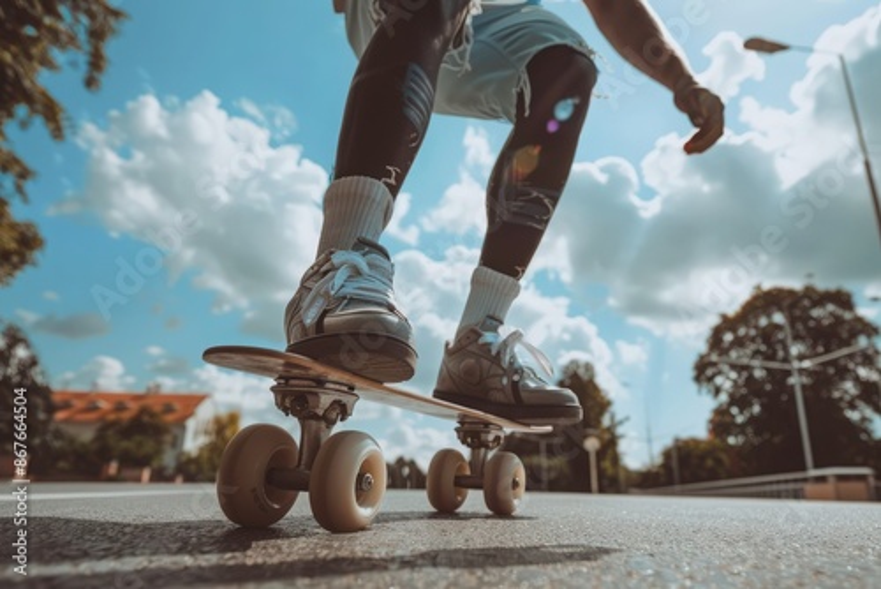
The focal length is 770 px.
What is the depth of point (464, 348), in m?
1.27
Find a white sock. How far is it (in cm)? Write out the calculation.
Position in the image: (355, 212)
Edges: (318, 254), (383, 184)
Size in pixels = sqrt((383 - 318)**2 + (254 - 184)**2) = 96 px
Actual size ~ 12.4 cm
Depth = focal length * actual size / size in pixels = 770 * 12.4 / 96 = 99.5 cm
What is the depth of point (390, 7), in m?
1.04
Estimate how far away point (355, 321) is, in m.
0.89
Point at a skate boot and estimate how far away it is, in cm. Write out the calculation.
Position in the image: (503, 378)
Edges: (444, 350), (580, 418)
Size in pixels = sqrt((580 - 444)**2 + (418 - 350)**2) = 152 px
Actual size ~ 24.6 cm
Depth = focal length * actual size / size in pixels = 770 * 24.6 / 152 = 124.6 cm
